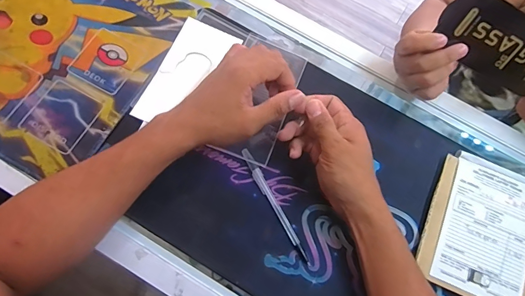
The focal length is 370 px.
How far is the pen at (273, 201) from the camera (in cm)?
44.3
